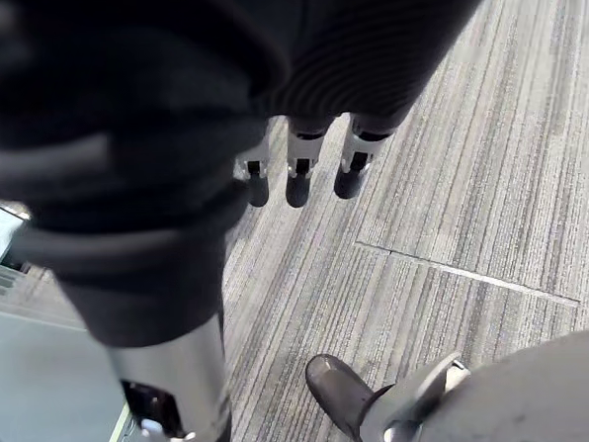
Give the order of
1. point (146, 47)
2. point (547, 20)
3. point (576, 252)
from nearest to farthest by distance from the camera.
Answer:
1. point (146, 47)
2. point (576, 252)
3. point (547, 20)

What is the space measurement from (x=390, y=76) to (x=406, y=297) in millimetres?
480

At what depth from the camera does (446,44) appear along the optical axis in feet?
0.232

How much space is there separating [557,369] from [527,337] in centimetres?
43.7

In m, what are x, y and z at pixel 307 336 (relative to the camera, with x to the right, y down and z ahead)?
(0.022, 0.197, 0.498)

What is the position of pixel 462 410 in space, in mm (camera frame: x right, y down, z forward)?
(82, 93, 143)

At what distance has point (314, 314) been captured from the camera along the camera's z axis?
20.13 inches

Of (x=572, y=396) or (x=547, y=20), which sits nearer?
(x=572, y=396)

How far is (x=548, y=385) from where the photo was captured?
0.106 m

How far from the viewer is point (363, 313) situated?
496 millimetres

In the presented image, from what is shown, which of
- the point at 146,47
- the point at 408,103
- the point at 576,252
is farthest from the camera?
the point at 576,252

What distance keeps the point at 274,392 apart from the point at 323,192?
0.375 m

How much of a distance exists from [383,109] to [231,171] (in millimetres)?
49

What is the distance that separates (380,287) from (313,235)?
15.5 centimetres

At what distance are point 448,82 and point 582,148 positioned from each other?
0.276 meters

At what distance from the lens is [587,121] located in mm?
557

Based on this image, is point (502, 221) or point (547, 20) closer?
point (502, 221)

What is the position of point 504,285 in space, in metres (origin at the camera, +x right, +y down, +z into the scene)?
(0.337, 0.104, 0.482)

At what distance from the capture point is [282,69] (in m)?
0.062

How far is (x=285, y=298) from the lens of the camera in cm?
53.5

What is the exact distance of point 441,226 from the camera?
53.3 centimetres

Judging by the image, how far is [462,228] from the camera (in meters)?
0.525

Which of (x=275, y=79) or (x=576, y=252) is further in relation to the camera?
(x=576, y=252)
